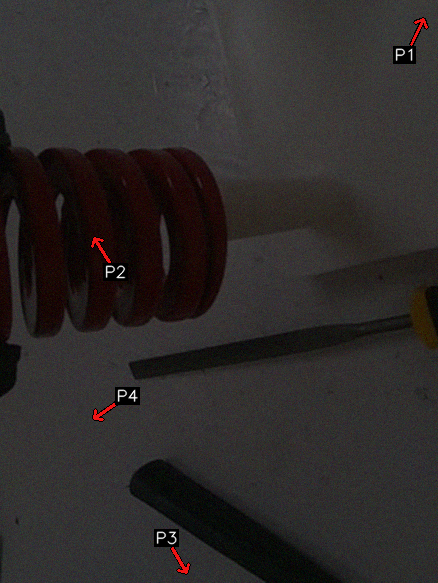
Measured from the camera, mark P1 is 150 millimeters away.
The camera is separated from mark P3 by 244 millimeters.
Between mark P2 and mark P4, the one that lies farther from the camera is mark P4.
